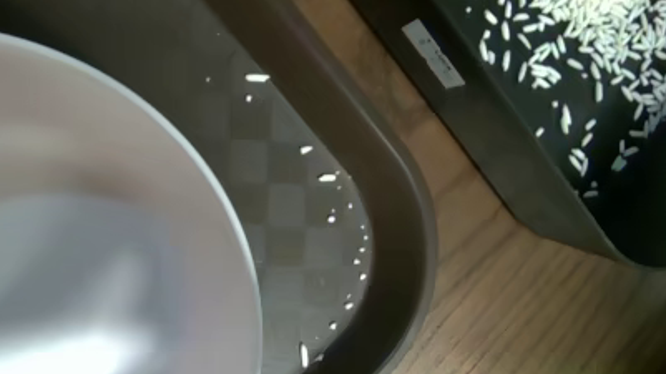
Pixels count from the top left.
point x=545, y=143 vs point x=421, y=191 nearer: point x=421, y=191
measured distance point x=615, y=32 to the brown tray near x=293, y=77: 13.0 cm
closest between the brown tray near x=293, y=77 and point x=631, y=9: the brown tray near x=293, y=77
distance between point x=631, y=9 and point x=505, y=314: 12.4 cm
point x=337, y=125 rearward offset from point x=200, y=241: 2.8 cm
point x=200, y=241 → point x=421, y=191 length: 6.8 cm
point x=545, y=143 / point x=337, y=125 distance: 8.3 cm
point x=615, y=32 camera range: 21.5 cm
